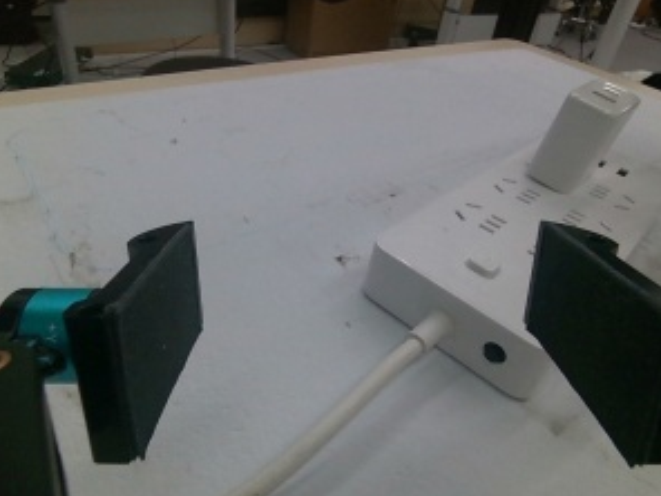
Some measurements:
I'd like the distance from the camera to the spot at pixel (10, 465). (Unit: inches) 1.8 inches.
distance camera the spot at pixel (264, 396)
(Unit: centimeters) 17.8 centimeters.
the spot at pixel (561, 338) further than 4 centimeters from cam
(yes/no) Yes.
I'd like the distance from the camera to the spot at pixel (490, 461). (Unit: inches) 6.6 inches.
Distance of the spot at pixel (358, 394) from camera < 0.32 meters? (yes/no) Yes.
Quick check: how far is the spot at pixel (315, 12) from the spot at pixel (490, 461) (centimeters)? 264.2 centimeters.
